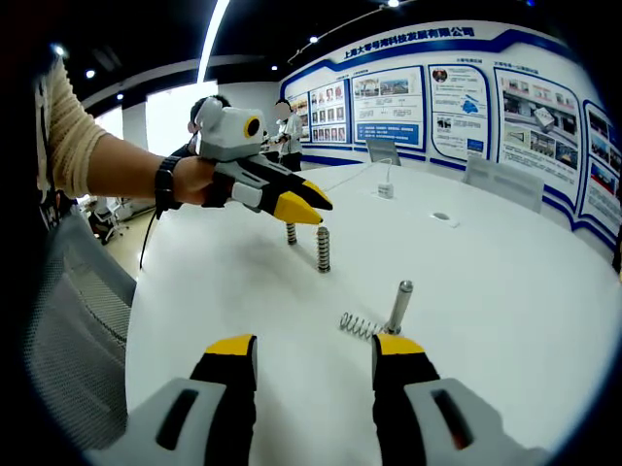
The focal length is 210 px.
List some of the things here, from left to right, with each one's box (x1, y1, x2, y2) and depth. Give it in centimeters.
black wristwatch: [155, 156, 182, 219], 20.2 cm
metal spring: [286, 223, 297, 245], 31.3 cm
wall poster: [289, 92, 310, 142], 352.8 cm
wall poster: [310, 81, 351, 144], 282.7 cm
metal spring: [317, 226, 330, 273], 24.9 cm
metal spring: [339, 312, 384, 340], 18.0 cm
wall poster: [352, 66, 426, 150], 200.4 cm
gray mesh chair: [365, 140, 401, 166], 188.6 cm
metal pin: [385, 281, 413, 334], 14.3 cm

